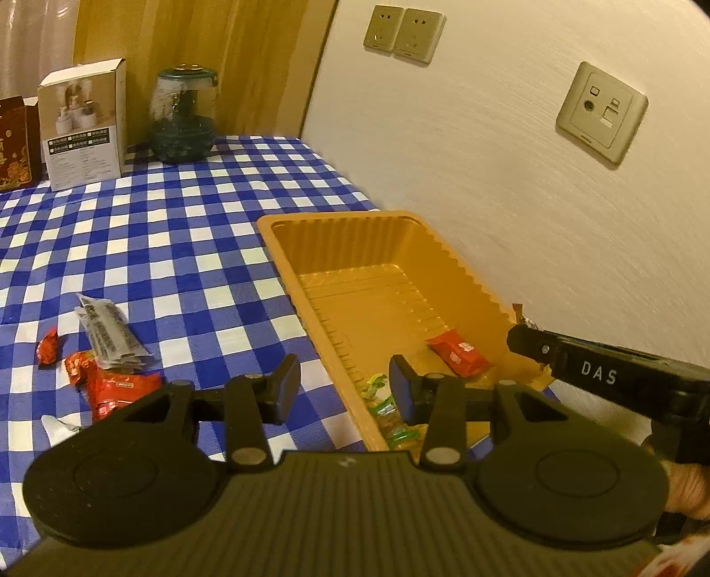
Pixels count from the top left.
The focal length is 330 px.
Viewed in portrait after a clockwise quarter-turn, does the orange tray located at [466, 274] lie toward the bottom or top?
bottom
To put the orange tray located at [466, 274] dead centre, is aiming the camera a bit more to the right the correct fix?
yes
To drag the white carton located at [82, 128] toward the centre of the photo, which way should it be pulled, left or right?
right
